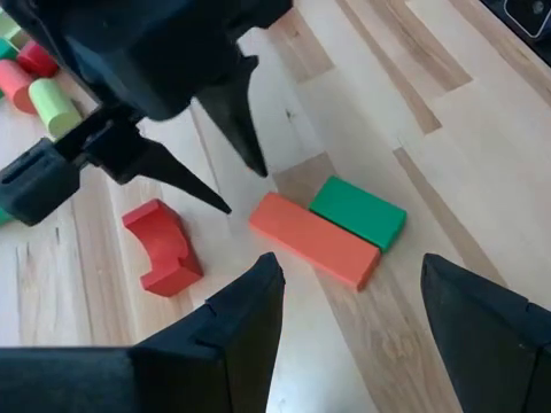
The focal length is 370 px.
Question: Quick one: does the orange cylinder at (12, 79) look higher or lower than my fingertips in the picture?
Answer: Higher

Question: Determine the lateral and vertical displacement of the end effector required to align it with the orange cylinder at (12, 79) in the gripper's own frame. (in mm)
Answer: 304 mm to the left and 53 mm up

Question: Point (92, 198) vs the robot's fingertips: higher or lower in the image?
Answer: Higher

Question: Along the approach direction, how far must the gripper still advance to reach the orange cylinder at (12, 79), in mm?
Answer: Around 275 mm

